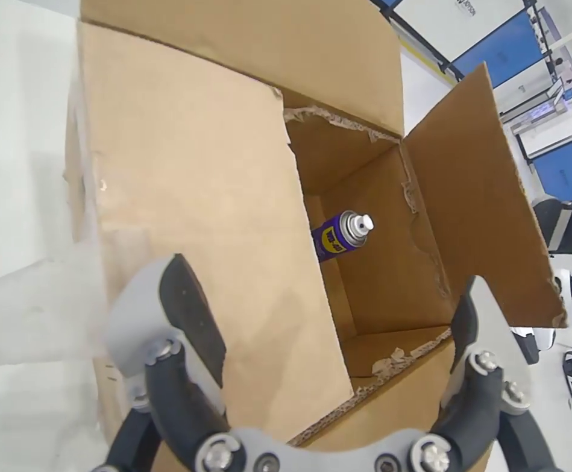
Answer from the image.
Prompt: Please report the distance between the lens and the can near (340, 237). Give it in cm. Digits only.
Response: 31.2

Prompt: Tell which is farther away: the spot at (68, 241) or the spot at (172, 85).
Response: spot at (68, 241)

Prompt: Who's farther from the camera here, the spot at (390, 248) or the spot at (213, 137)?
Response: spot at (390, 248)

